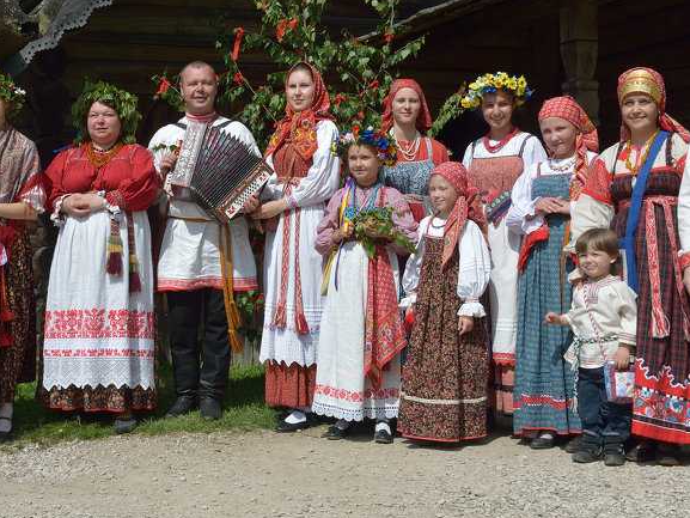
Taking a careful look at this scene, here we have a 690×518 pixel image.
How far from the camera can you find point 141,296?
547 centimetres

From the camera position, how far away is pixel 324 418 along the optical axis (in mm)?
5833

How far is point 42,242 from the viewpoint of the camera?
7.41 meters

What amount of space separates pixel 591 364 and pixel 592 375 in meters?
0.06

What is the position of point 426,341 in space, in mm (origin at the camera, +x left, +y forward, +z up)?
(-413, 5149, -429)

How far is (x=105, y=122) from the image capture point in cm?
540

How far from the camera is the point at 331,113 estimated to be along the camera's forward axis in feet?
18.7

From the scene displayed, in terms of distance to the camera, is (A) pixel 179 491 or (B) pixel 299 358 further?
(B) pixel 299 358

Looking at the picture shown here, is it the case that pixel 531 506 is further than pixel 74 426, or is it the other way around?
pixel 74 426

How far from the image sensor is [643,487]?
4.36 meters

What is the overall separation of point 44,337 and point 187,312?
826 millimetres

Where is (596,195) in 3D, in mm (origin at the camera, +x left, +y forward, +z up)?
(-1221, 5003, 312)

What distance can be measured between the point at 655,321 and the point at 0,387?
133 inches

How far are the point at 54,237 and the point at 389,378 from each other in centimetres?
330

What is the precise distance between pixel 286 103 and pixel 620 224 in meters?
2.12

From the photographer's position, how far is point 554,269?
5131mm

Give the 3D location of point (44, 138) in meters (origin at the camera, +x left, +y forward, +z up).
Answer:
(2.38, 7.50, 0.96)

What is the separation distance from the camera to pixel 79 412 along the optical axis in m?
5.62

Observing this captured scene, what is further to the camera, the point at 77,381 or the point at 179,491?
the point at 77,381

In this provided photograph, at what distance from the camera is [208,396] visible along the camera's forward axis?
5638 mm

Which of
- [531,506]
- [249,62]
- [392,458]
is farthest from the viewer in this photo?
[249,62]

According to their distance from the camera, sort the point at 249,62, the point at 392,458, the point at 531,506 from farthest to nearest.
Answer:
the point at 249,62 > the point at 392,458 > the point at 531,506

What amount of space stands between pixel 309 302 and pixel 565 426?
147cm
